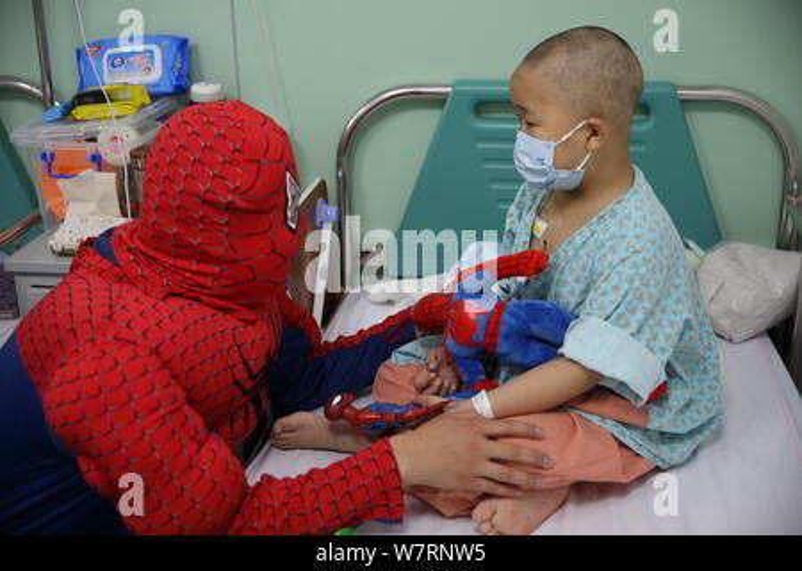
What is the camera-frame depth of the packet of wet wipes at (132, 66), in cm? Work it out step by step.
Edge pixels: (76, 65), (190, 65)
Actual size across the line of sight ≈ 30.8 cm
Size in the image = 190 − 76 = 114 px
Focal length ≈ 850 px
Depth = focal length × actual size ÷ size in the image = 850 × 30.8 ÷ 114 = 229.6 cm
